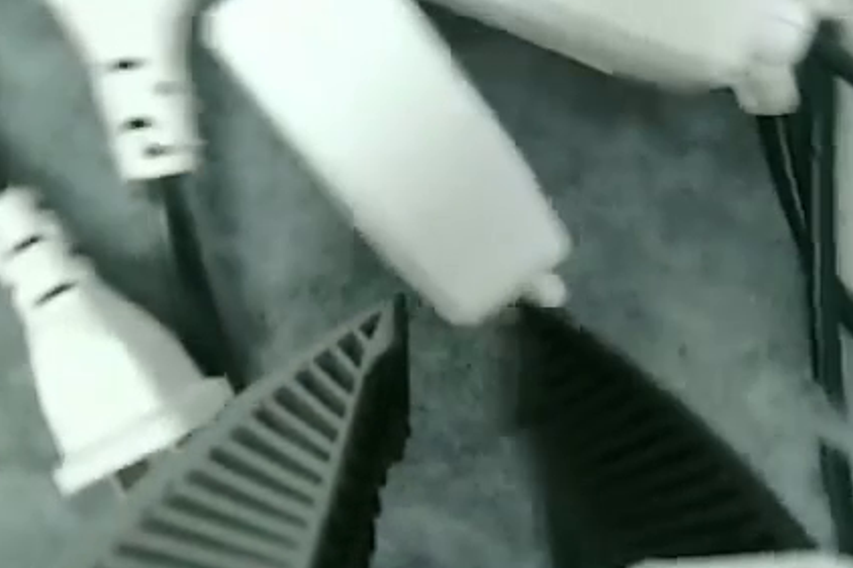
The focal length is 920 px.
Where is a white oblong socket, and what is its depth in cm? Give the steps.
Position in the image: (385, 128)
Edges: (332, 197), (472, 85)
Size in pixels = sqrt((472 - 332)^2 + (197 - 85)^2) = 179 px
True size ≈ 2.0 cm
Depth = focal length * true size / size in pixels = 920 * 2.0 / 179 = 10.3 cm
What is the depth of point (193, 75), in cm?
10.8
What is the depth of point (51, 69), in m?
0.10
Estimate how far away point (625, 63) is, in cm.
10.4
